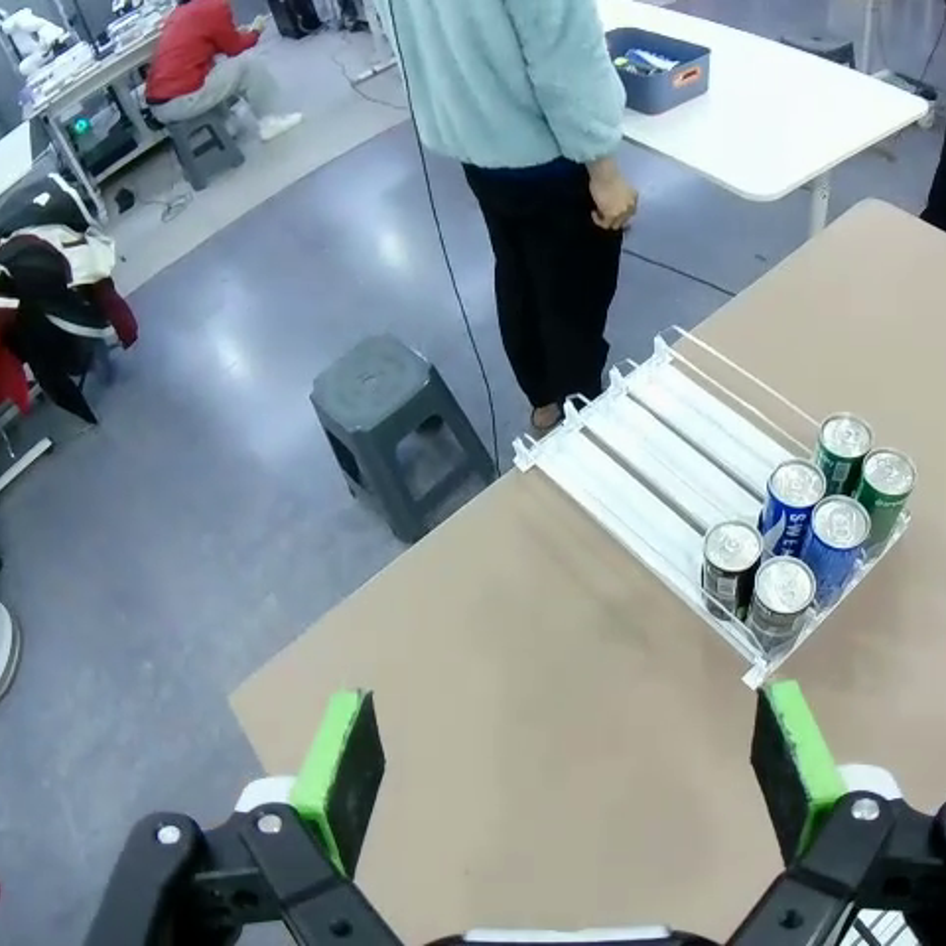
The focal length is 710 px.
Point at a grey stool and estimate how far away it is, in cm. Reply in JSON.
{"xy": [379, 393], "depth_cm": 159.3}
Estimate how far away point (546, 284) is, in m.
1.408
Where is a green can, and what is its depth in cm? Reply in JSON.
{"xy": [887, 481], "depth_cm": 59.2}
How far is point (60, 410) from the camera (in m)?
2.382
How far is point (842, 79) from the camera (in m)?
1.298
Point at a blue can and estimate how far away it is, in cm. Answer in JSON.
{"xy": [838, 521], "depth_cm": 57.8}
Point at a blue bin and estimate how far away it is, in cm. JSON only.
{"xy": [655, 93], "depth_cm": 123.6}
